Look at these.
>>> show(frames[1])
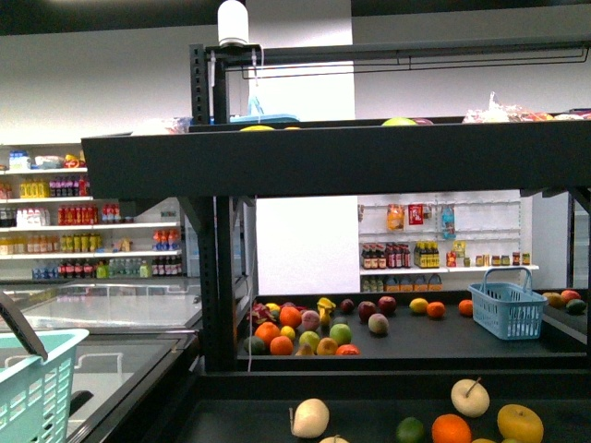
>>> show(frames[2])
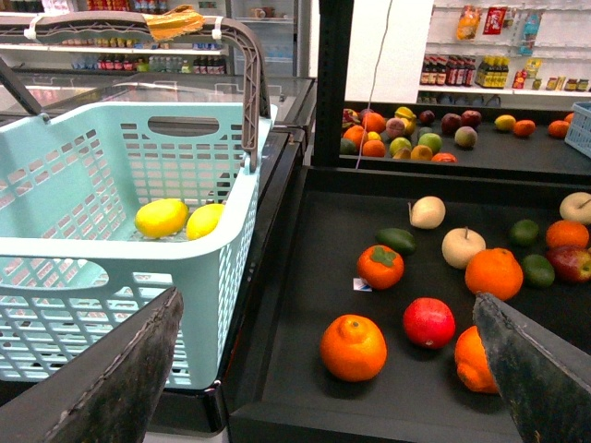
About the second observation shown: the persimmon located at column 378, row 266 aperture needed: 8.5 cm
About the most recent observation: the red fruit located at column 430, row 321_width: 7.9 cm
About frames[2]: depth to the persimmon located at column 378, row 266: 67.8 cm
